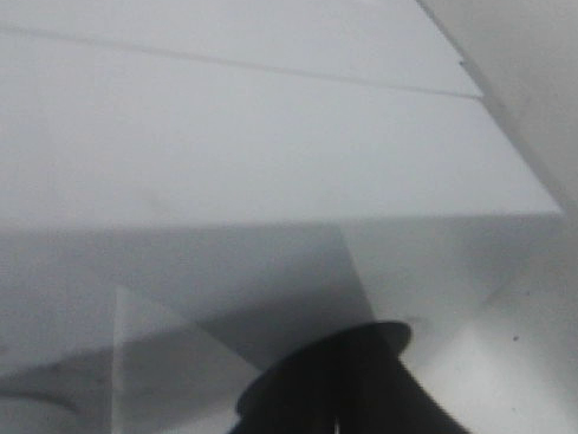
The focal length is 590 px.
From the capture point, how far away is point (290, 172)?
0.08 metres

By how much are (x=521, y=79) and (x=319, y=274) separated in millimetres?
80

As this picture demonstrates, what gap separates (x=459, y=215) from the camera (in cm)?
8.7

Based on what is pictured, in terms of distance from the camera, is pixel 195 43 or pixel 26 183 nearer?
pixel 26 183

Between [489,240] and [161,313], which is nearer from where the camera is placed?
[161,313]

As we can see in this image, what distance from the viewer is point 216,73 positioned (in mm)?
84

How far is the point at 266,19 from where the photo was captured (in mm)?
102

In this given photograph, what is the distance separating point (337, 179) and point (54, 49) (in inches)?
1.50

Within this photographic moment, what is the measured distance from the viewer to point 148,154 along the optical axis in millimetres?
67

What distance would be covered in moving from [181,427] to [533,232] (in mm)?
69

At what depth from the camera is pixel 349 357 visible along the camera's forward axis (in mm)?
96

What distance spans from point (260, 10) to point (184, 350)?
5.9 centimetres

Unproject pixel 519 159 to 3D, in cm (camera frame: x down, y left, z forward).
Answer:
(-1.1, -4.3, 10.8)

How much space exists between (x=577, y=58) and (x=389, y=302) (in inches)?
2.70

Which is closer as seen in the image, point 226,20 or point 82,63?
point 82,63

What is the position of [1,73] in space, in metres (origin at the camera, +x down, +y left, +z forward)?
(-0.016, 0.031, 0.066)

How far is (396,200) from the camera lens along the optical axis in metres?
0.08

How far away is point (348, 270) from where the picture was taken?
8.4 cm

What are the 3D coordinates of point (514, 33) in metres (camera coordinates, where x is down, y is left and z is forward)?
(-0.043, -0.053, 0.134)

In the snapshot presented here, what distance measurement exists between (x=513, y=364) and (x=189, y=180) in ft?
0.32

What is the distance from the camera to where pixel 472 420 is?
14.2cm
